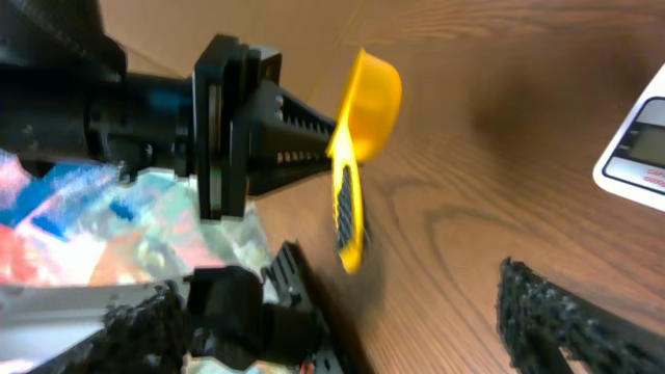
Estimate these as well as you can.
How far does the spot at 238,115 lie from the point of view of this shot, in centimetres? 17.8 centimetres
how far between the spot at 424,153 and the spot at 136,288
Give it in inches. 13.4 inches
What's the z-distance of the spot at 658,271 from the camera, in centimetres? 19.1 centimetres
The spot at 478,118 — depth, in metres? 0.353 metres
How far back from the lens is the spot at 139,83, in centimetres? 17.9 centimetres
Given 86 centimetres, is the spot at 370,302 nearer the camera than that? yes
